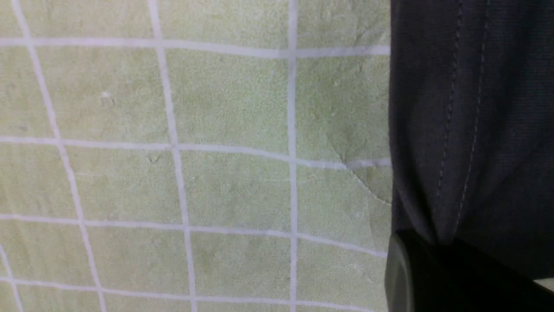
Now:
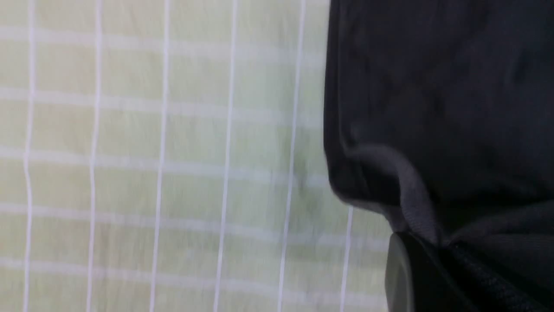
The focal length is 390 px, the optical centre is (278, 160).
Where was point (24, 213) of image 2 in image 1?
out of view
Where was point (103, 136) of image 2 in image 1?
out of view
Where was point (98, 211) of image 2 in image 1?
out of view
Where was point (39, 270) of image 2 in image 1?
out of view
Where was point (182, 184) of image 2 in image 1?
out of view
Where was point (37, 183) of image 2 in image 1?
out of view
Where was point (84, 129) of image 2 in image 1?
out of view
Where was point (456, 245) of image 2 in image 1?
on the gripper
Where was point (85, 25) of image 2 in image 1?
out of view
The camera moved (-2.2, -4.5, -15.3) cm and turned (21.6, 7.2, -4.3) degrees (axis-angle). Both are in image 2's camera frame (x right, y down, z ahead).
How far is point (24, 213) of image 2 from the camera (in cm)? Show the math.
Same point in image 1: out of view, so can't triangulate
Depth ~ 29.4 cm
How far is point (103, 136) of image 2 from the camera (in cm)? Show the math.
Same point in image 1: out of view, so can't triangulate
Depth ~ 28.8 cm
